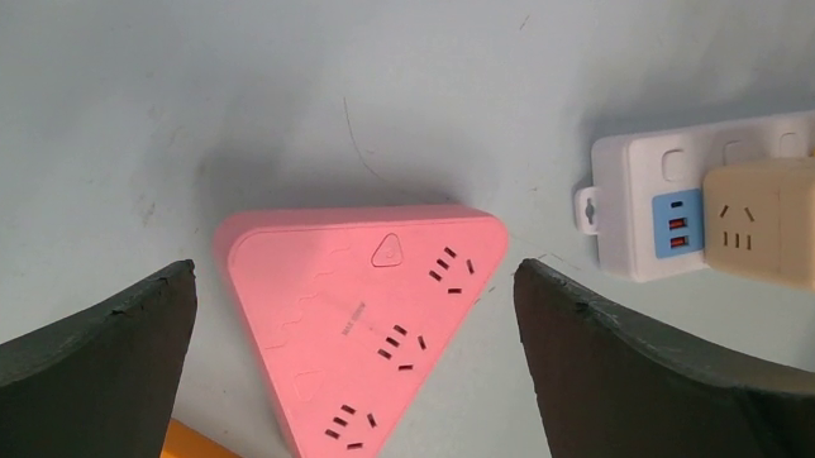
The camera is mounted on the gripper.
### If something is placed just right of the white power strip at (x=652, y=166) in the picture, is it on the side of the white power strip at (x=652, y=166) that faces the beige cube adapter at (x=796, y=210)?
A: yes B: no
A

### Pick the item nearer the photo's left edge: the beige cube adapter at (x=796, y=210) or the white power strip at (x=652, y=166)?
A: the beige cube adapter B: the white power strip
B

